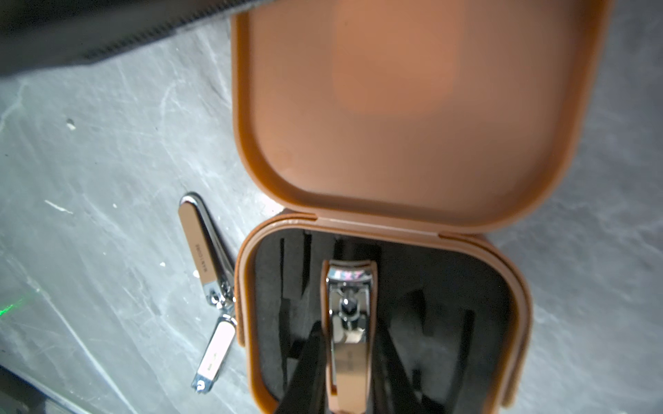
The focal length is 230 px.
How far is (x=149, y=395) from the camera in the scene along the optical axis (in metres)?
0.171

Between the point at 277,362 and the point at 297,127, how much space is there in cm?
10.1

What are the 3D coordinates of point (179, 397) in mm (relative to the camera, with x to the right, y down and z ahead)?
(-112, 129, 165)

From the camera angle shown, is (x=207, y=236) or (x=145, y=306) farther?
(x=145, y=306)

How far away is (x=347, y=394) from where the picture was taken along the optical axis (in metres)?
0.089

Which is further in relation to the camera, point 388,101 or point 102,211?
point 102,211

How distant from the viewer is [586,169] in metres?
0.079

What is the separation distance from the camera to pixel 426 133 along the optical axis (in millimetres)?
80

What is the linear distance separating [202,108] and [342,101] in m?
0.062

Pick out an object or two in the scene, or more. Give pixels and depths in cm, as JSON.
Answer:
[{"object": "clipper", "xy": [349, 286], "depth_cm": 8.2}, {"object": "brown case", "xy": [518, 322], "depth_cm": 9.0}]

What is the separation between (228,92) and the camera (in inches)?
3.75

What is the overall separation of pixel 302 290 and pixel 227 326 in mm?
67

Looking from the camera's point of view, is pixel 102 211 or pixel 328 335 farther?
pixel 102 211

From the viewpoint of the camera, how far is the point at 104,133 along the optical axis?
11.3 cm

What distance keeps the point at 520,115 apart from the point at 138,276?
0.649 ft

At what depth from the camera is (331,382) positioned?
90 mm

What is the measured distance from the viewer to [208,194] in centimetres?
11.2

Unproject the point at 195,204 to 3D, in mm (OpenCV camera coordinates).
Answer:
(-68, 0, 113)
